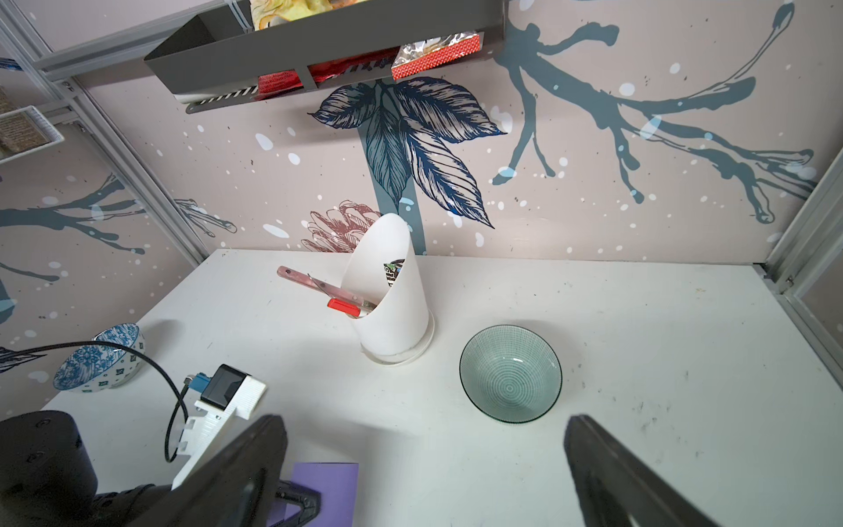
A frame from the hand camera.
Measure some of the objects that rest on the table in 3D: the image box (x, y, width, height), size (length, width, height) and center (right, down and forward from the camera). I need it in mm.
1. green ceramic bowl: [460, 325, 102, 98]; [110, 96, 53]; [108, 133, 365] mm

